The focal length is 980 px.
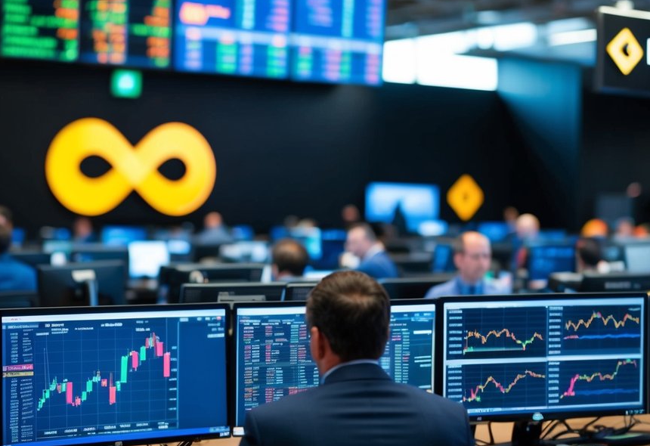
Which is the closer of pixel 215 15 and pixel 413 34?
pixel 215 15

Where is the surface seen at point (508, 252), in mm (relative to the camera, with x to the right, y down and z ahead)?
(1829, 298, 9720)

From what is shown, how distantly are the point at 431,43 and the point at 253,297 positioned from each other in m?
13.5

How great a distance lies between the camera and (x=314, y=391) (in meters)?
2.21

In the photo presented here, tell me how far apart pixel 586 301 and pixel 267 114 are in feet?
28.6

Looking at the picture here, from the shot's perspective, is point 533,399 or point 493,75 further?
point 493,75

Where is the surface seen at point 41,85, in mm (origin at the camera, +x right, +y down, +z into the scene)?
(-3054, -1477, 10513)

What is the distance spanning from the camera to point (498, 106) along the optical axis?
17981mm

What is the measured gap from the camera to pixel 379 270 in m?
6.56

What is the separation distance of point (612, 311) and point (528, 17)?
37.5 feet

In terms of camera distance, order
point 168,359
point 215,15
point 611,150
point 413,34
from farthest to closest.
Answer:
point 611,150 > point 413,34 > point 215,15 > point 168,359

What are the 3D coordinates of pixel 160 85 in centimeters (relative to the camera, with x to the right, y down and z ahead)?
(-188, -158, 1119)

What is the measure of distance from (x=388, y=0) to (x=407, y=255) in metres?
6.40

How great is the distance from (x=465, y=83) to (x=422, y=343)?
15.2 m

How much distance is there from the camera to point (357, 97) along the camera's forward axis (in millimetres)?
12621

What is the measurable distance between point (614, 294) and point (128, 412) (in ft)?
5.62

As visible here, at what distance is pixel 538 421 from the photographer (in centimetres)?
335

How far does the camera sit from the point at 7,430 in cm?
272

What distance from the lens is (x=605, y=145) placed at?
18996 mm

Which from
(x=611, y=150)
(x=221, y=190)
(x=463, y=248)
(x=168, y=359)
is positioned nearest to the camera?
(x=168, y=359)

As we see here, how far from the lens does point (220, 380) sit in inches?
117

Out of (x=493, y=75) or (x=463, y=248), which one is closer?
(x=463, y=248)

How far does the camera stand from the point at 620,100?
63.3 ft
